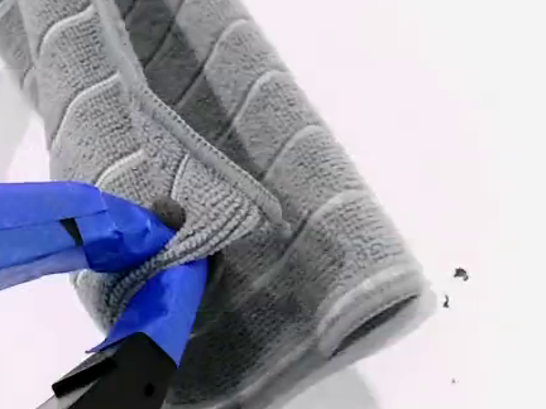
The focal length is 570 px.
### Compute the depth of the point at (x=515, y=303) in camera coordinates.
14.5 centimetres or so.

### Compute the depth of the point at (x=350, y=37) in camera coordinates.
16.6 centimetres or so.

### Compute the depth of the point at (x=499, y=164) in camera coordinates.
14.8 centimetres or so.

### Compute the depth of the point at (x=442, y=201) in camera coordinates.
15.4 centimetres or so.

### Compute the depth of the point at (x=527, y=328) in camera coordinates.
14.4 centimetres or so.

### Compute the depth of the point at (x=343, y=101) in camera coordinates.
16.7 centimetres or so.

